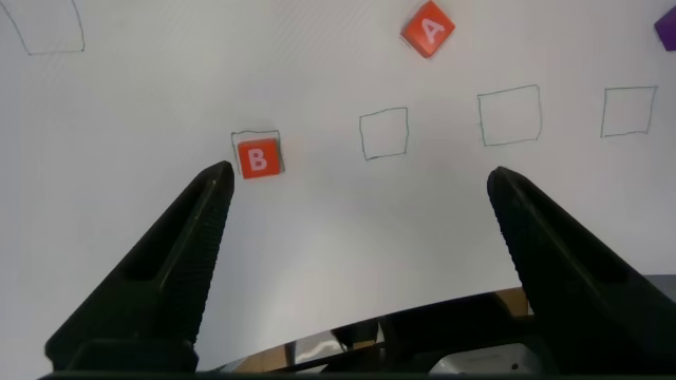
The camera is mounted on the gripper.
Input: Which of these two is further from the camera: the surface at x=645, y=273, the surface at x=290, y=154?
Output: the surface at x=645, y=273
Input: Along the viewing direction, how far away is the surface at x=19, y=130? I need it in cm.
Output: roughly 26.8 cm
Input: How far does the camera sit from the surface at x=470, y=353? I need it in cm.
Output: roughly 37.7 cm
